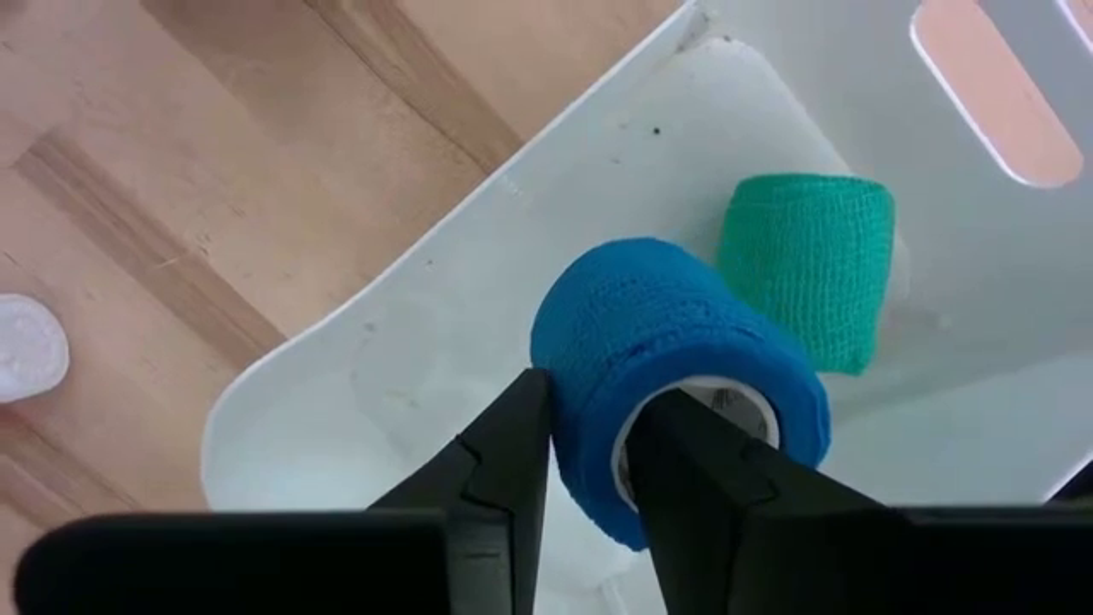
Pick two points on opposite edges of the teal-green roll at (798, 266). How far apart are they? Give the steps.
Physical size ≈ 4.6 cm
Edges: (717, 251), (887, 283)
Size in the image = sqrt((887 - 717)^2 + (283 - 251)^2) = 173 px
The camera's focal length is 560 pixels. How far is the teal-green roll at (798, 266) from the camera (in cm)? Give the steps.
Distance from the camera = focal length * physical size / size in the image = 560 * 4.6 / 173 = 14.9 cm
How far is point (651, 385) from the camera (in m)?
0.085
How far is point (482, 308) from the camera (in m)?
0.184
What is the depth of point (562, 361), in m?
0.098
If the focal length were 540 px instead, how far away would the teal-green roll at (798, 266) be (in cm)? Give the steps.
Distance from the camera = focal length * physical size / size in the image = 540 * 4.6 / 173 = 14.4 cm
